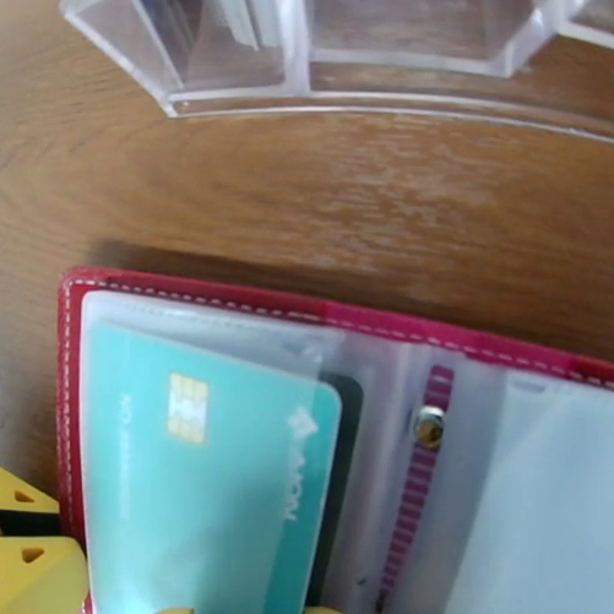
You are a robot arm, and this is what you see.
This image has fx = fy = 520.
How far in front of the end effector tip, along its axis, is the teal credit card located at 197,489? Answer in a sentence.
Along the gripper's pointing direction, the teal credit card located at 197,489 lies ahead of the fingertips by 12 millimeters.
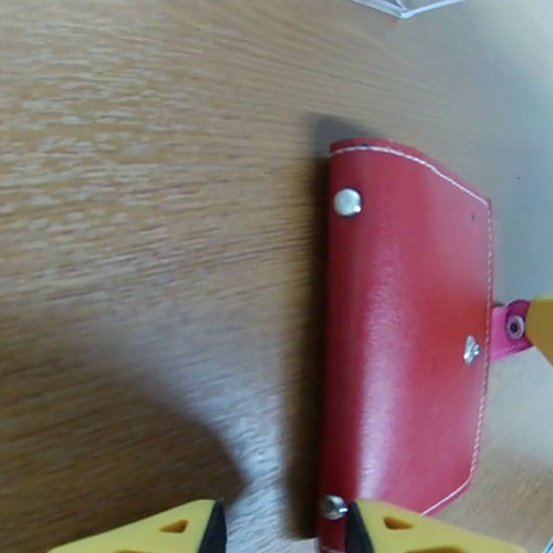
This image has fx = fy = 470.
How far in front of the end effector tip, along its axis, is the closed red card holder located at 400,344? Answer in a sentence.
Along the gripper's pointing direction, the closed red card holder located at 400,344 lies ahead of the fingertips by 32 millimeters.
